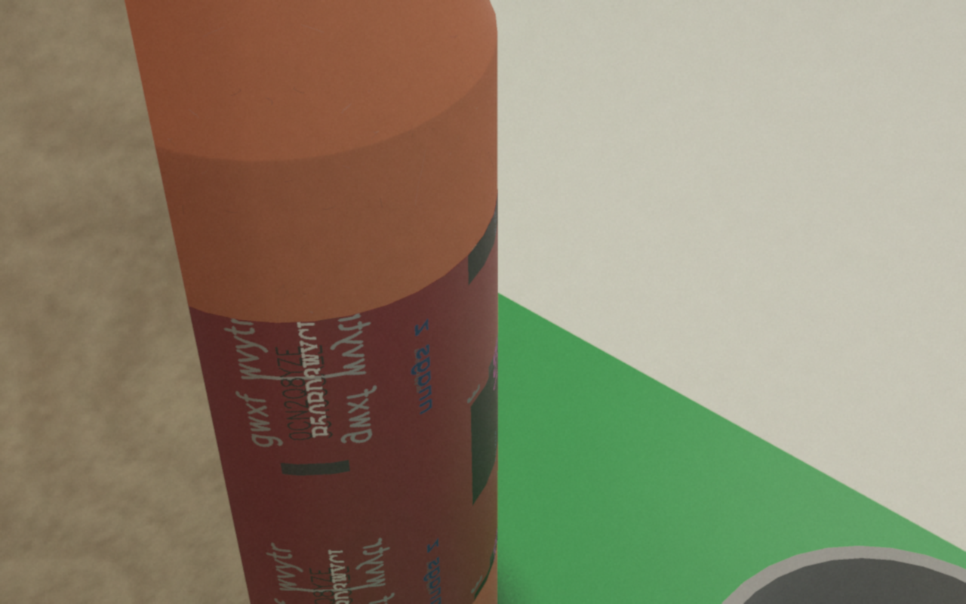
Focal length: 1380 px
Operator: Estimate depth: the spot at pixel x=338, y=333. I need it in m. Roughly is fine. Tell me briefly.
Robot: 0.25 m from the camera.
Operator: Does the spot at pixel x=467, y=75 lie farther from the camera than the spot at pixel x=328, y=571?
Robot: No
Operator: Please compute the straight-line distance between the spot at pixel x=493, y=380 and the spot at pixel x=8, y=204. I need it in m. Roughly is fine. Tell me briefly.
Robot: Roughly 0.16 m.
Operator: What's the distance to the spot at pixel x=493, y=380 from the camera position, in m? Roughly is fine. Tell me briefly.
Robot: It's about 0.30 m away.
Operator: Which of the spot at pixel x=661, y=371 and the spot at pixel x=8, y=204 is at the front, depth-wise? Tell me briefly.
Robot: The spot at pixel x=8, y=204 is in front.
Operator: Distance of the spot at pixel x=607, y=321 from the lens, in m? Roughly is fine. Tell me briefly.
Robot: Estimated at 1.55 m.
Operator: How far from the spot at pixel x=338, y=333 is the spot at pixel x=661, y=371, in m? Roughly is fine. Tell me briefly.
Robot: Approximately 1.27 m.
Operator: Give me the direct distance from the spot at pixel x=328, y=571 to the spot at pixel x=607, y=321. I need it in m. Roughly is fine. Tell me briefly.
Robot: Around 1.27 m.
